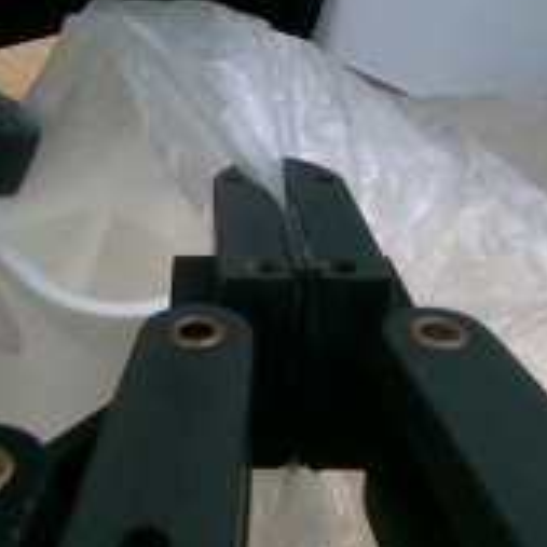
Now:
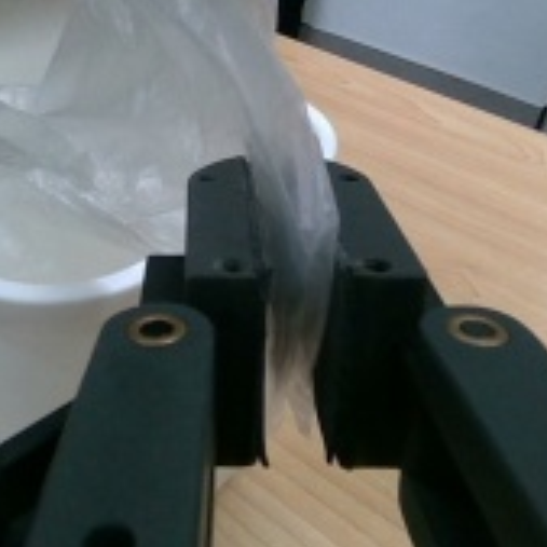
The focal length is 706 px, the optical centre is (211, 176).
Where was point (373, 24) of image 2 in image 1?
[379, 56]
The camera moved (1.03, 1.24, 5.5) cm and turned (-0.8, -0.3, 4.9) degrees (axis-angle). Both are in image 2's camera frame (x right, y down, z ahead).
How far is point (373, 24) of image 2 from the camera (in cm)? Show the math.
In image 1: (379, 56)
Lens distortion: small
Corrected for the turn = (379, 56) rotated by (0.8, 0.3, -4.9) degrees = (372, 32)
Parallax in y = 32 - 24 = 8 px, too small to triangulate
Estimated depth ≈ 196.3 cm
